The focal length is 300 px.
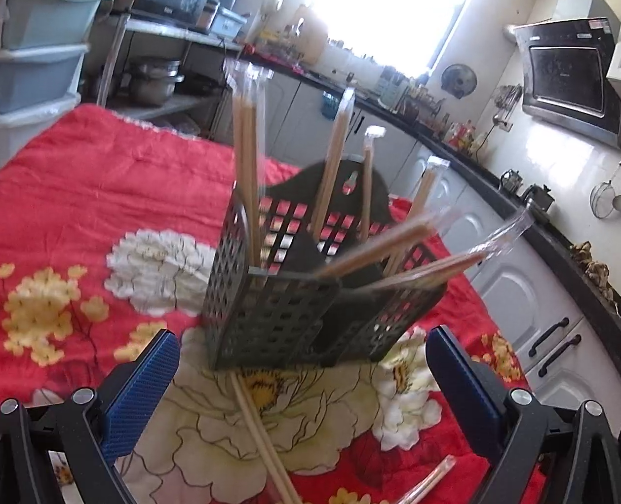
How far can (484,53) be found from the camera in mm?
1824

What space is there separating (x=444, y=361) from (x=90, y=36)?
1.135 meters

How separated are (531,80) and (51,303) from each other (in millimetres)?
2212

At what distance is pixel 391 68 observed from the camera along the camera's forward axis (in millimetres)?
2029

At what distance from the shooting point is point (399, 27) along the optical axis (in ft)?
6.255

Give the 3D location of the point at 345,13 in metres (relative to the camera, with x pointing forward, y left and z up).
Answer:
(1.884, -0.303, 1.913)

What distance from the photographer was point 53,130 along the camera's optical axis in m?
0.328

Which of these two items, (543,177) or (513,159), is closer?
(543,177)

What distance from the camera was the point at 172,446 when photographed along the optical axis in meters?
0.148

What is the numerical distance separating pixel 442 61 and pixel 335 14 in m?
0.933

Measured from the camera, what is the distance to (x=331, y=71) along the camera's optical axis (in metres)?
2.081

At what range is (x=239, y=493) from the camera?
14.1cm

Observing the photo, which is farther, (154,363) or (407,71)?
(407,71)

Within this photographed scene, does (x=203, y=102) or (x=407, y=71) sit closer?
(x=203, y=102)

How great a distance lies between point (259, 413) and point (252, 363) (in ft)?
0.128

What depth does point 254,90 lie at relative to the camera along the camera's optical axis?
0.564 ft

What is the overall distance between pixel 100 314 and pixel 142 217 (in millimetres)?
136

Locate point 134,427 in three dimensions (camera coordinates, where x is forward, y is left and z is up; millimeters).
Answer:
(67, 51, -52)

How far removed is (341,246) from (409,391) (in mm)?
163

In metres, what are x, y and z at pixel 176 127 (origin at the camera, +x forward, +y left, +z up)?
(1.352, 0.676, 0.637)

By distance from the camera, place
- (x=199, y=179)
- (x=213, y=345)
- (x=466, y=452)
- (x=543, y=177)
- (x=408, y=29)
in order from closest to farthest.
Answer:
(x=213, y=345)
(x=466, y=452)
(x=199, y=179)
(x=543, y=177)
(x=408, y=29)

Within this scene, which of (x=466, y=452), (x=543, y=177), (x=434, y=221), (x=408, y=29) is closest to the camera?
(x=434, y=221)

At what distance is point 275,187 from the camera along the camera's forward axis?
0.212 metres
